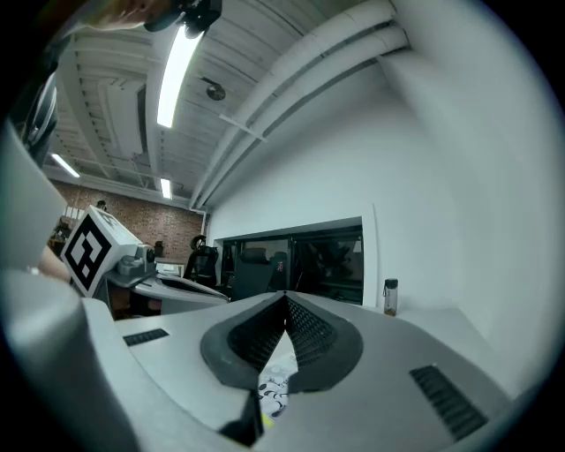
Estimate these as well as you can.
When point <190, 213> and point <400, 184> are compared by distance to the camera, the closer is point <400, 184>.
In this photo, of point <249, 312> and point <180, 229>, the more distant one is point <180, 229>.
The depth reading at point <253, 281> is 1.35 m.
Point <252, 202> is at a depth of 2.02 m.
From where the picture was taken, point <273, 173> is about 1.77 m away.
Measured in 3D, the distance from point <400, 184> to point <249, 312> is 1.04 m.
